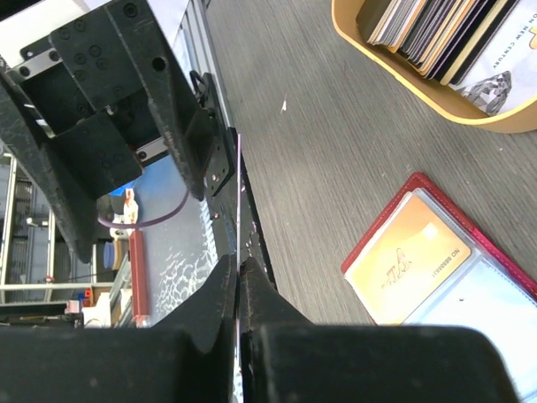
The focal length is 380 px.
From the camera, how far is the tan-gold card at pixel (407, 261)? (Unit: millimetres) 259 millimetres.
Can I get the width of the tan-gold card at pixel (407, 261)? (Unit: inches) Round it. 2 inches.
